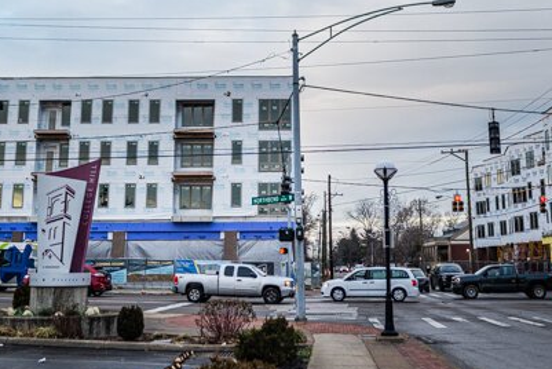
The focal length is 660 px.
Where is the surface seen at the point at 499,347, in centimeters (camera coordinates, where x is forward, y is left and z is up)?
(1534, -516, -376)

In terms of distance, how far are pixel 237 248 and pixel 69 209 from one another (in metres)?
33.2

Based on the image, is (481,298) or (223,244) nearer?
(481,298)

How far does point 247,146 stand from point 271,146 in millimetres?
1908

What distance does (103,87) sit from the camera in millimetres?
52006

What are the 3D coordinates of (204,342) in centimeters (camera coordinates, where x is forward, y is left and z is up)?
(1490, 156, -345)

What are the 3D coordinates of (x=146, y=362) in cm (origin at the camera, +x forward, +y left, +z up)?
(1281, 242, -333)

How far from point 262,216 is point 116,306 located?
24.4m

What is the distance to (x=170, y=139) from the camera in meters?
51.3

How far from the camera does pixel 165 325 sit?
19.5m

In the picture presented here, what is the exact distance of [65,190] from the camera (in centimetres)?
1729

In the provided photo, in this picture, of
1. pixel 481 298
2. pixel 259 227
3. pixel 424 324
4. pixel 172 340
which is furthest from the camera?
pixel 259 227

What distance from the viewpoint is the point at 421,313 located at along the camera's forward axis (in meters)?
25.8

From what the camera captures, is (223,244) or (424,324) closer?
(424,324)

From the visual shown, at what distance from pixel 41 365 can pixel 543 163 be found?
61.8 metres

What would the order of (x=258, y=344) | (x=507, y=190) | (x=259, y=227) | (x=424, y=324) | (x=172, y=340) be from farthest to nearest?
(x=507, y=190) > (x=259, y=227) > (x=424, y=324) > (x=172, y=340) > (x=258, y=344)

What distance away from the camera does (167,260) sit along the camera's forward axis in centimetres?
4446

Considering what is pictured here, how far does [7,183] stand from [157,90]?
44.6ft

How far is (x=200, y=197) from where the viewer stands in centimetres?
5123

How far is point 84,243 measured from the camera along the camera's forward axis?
17.3 metres

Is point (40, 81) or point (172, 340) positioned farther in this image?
point (40, 81)

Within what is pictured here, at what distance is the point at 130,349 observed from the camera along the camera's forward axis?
1478 cm

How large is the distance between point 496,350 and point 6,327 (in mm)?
11504
